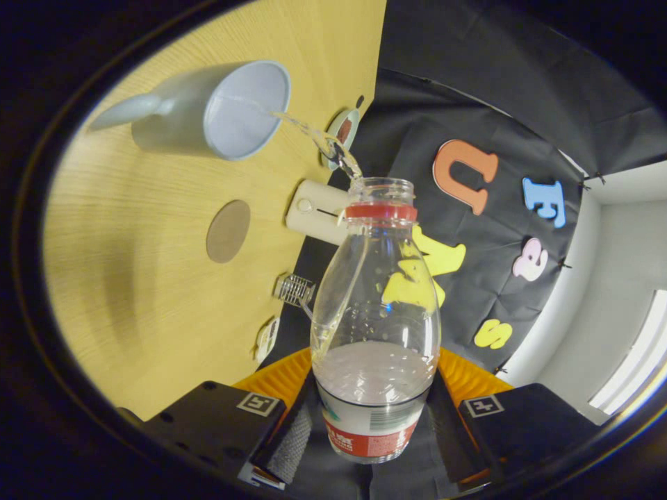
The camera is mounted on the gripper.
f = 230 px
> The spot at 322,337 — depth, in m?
0.087 m.
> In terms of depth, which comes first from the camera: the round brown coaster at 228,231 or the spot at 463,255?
The round brown coaster at 228,231.
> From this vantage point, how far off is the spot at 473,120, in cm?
71.4 cm.
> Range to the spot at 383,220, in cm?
8.5 cm.
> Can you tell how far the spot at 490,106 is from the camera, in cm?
65.8 cm.
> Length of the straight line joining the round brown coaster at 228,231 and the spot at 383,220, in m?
0.264 m.
